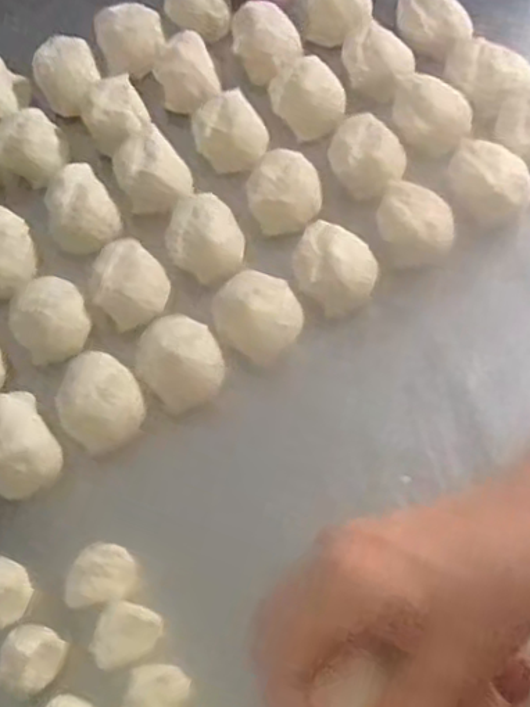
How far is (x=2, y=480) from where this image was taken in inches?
18.38

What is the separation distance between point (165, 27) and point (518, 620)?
0.488 meters

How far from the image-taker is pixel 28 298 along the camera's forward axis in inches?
20.10

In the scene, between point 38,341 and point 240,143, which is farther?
point 240,143

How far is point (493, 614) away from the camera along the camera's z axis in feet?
0.971

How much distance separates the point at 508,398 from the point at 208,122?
0.837ft

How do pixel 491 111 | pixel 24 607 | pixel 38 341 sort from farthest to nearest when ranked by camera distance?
pixel 491 111, pixel 38 341, pixel 24 607

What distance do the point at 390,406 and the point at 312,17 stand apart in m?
0.302

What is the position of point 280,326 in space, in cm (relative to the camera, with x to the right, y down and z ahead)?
(0.9, -1.6, 49.6)

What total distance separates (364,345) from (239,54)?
9.43 inches

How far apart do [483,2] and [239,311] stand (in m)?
0.333

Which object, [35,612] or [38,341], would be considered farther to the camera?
[38,341]

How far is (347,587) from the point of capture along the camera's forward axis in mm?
299

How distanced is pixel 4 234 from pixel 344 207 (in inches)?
8.64

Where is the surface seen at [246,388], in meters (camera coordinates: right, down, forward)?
(-0.011, 0.021, 0.507)

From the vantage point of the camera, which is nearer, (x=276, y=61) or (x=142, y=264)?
(x=142, y=264)

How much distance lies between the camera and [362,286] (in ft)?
1.664

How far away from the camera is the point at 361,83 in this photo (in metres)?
0.591

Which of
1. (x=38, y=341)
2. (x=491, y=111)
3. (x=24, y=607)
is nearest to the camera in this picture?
(x=24, y=607)

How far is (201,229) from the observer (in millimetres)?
523

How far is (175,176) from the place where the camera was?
555mm

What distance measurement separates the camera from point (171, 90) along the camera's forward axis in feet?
1.979

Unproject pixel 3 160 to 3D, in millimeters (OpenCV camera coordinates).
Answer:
(-175, -130, 572)
